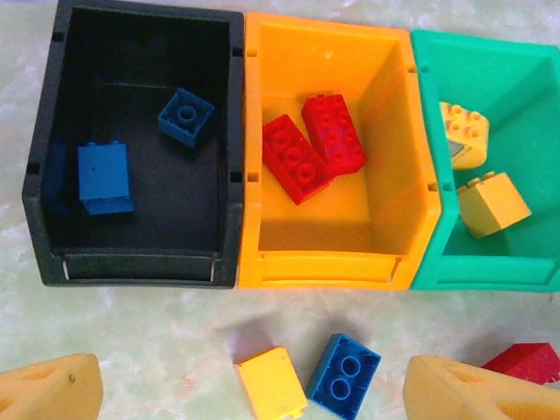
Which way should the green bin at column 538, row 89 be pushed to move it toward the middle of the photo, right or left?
left
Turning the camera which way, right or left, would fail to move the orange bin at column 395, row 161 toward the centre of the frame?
left
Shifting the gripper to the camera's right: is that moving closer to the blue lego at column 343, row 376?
yes
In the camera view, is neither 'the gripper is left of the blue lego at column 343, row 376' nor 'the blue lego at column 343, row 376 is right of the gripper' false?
yes
